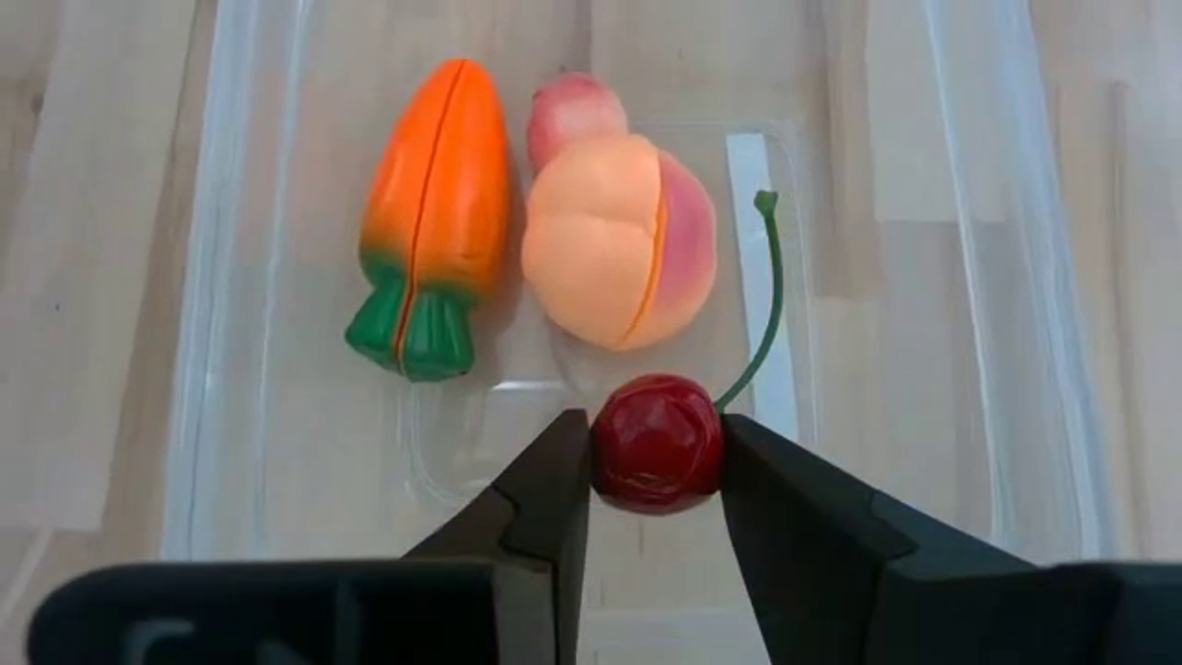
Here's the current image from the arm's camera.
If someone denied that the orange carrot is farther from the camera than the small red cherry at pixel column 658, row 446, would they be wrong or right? wrong
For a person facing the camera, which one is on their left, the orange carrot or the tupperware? the tupperware
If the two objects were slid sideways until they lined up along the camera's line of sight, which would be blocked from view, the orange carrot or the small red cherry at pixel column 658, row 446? the orange carrot
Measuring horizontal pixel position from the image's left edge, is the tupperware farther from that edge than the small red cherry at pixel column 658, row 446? yes
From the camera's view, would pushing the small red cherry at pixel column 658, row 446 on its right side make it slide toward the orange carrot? yes
